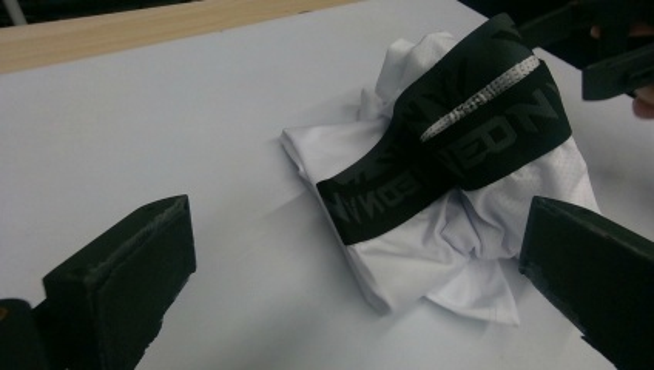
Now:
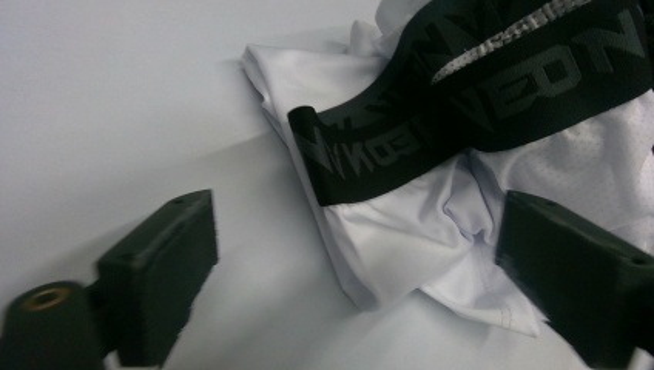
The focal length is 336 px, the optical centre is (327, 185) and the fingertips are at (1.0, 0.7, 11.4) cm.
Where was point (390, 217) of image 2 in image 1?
[398, 246]
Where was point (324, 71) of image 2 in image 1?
[342, 138]
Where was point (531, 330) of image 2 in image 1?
[513, 321]
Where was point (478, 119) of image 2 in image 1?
[454, 168]
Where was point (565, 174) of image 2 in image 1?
[520, 204]
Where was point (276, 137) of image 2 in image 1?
[311, 195]
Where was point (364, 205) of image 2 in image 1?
[377, 240]
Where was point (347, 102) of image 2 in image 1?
[361, 159]
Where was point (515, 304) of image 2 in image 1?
[502, 303]
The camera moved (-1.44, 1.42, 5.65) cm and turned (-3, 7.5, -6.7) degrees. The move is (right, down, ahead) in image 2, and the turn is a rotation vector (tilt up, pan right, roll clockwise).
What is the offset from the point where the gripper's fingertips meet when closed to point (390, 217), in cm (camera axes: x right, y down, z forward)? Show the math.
In image 1: (398, 246)
Lens distortion: small
With the camera's turn undone = (398, 246) rotated by (3, -7.5, 6.7) degrees = (346, 232)
Disparity in x = 346 − 390 = -44 px
Pixels from centre = 346 − 327 = 19 px
Depth = (focal length × move right − pixels from centre × move ahead) / disparity = (336 × (-1.44) − 19 × 5.65) / (-44) = (-483.84 − 107.35) / (-44) = -591.19 / (-44) = 13.4 cm
Right of the camera = (x − centre x) × depth / focal length = (390 − 327) × 13.4 / 336 = 2.5 cm
Down from the camera = (y − centre y) × depth / focal length = (217 − 185) × 13.4 / 336 = 1.3 cm
From the fingertips = (right, down, depth) − fingertips = (2.5, 1.3, 13.4) − (1.0, 0.7, 11.4) = (1.5, 0.6, 2.0) cm
Between the fingers? no
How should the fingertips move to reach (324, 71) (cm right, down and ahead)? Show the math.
In image 1: (342, 138)
Lens distortion: small
With the camera's turn undone = (342, 138) rotated by (3, -7.5, 6.7) degrees = (304, 119)
Disparity in y = 119 − 71 = 48 px
Pixels from centre = 119 − 185 = -66 px
Depth = (focal length × move down − pixels from centre × move ahead) / disparity = (336 × 1.42 − (-66) × 5.65) / 48 = (477.12 − (-372.9)) / 48 = 850.02 / 48 = 17.7 cm
Right of the camera = (x − centre x) × depth / focal length = (324 − 327) × 17.7 / 336 = -0.2 cm
Down from the camera = (y − centre y) × depth / focal length = (71 − 185) × 17.7 / 336 = -6.0 cm
From the fingertips = (right, down, depth) − fingertips = (-0.2, -6.0, 17.7) − (1.0, 0.7, 11.4) = (-1.2, -6.7, 6.3) cm
Between the fingers? no
